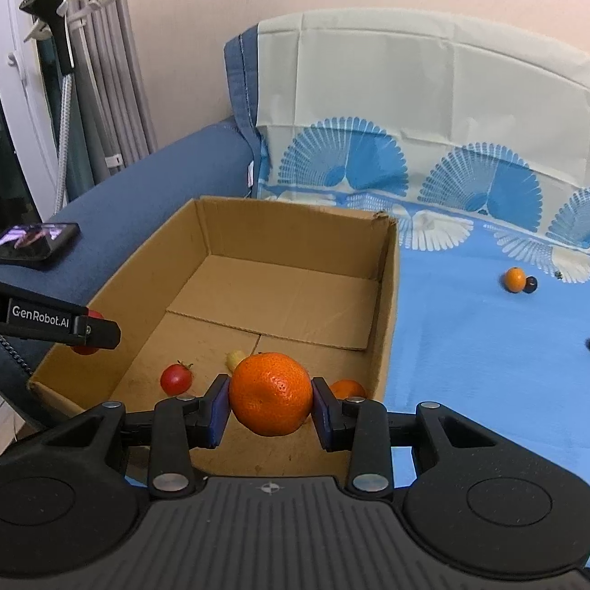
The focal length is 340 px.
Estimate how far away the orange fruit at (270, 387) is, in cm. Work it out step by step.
True span ≈ 3.3 cm
Edges: (270, 352), (270, 436)
Apparent span = 436 - 352 = 84 px
Depth = focal length * true span / apparent span = 340 * 3.3 / 84 = 13.4 cm
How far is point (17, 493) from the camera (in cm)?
4.3
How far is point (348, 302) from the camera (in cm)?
43.2
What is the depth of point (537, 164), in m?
0.471
